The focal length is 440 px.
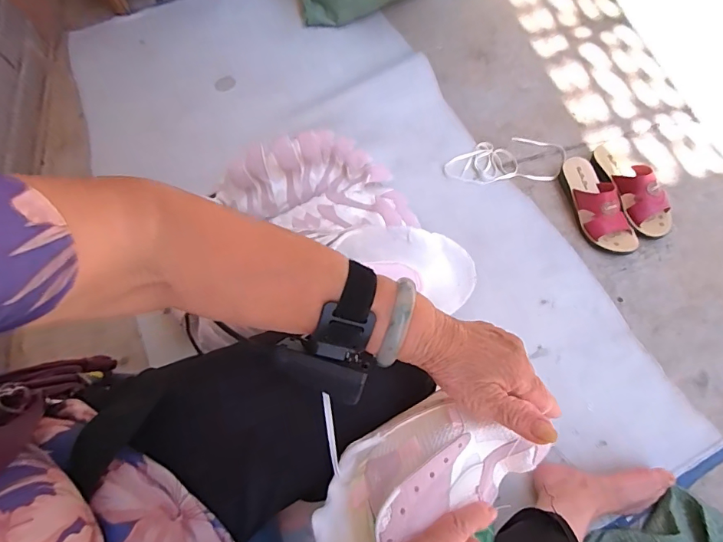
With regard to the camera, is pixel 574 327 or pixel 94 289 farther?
pixel 574 327

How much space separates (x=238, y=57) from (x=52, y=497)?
3.657ft

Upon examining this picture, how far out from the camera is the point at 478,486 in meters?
0.33

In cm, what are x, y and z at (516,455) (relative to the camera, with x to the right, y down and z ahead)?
(12.4, 14.7, 32.9)

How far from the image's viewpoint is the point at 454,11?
3.545 ft

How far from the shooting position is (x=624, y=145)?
0.91 meters

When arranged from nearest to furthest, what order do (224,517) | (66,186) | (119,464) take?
1. (66,186)
2. (119,464)
3. (224,517)

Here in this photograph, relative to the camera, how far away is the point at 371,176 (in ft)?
2.60

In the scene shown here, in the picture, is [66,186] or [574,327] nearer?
[66,186]

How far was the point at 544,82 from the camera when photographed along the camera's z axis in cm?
101.9

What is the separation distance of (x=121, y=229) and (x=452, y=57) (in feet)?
3.44

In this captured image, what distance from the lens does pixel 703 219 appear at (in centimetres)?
80.6

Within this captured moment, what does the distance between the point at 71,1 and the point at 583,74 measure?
4.635 ft

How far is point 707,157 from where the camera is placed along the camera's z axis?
867mm

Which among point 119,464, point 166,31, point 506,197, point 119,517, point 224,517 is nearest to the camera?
point 119,517

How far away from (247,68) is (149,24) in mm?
316

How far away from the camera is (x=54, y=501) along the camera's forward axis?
231 mm

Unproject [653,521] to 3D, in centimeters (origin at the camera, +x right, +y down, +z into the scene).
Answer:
(44.8, 38.4, 60.9)

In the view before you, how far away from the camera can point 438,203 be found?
0.93m

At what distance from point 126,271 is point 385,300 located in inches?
5.96

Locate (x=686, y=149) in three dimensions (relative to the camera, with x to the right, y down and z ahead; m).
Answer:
(0.709, -0.264, 0.888)

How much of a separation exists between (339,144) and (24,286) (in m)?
0.63

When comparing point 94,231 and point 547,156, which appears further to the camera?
point 547,156
